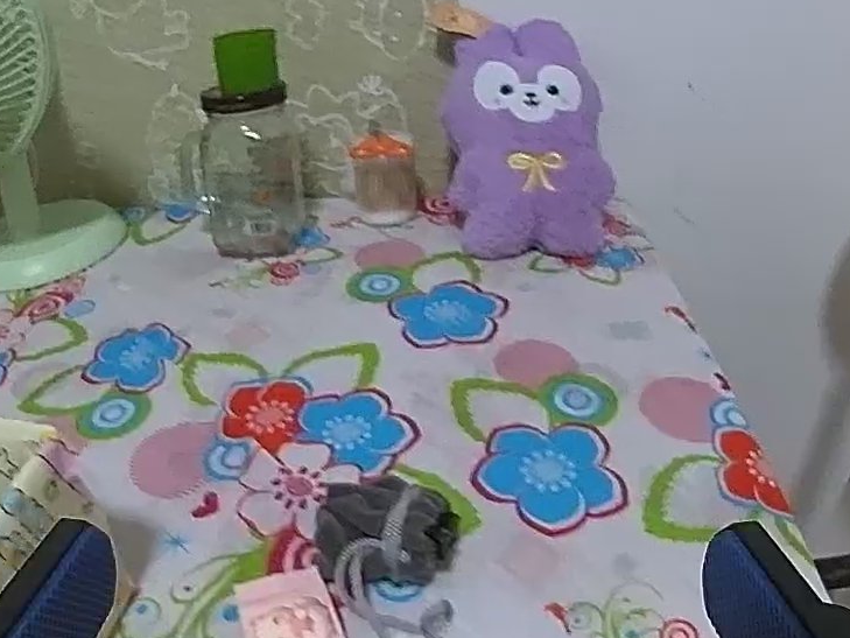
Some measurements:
Q: With a horizontal ruler's zero at the left edge of the photo, which has the smaller reading, the purple plush or the pink packet @ 293,632?
A. the purple plush
B. the pink packet
A: B. the pink packet
Q: If you convert top-origin pixel y to y-up coordinates using y' = height - y, which has the larger y', the pink packet @ 293,632 or the purple plush?
A. the purple plush
B. the pink packet
A: A. the purple plush
Q: Sweeping the gripper from the image's left edge toward its right edge, which object does it meet first, the purple plush or the pink packet @ 293,632?
A. the purple plush
B. the pink packet
A: B. the pink packet
Q: If paint floods the photo upward from the bottom, does the purple plush stay clear of it longer than the pink packet @ 293,632?
A. yes
B. no
A: A. yes
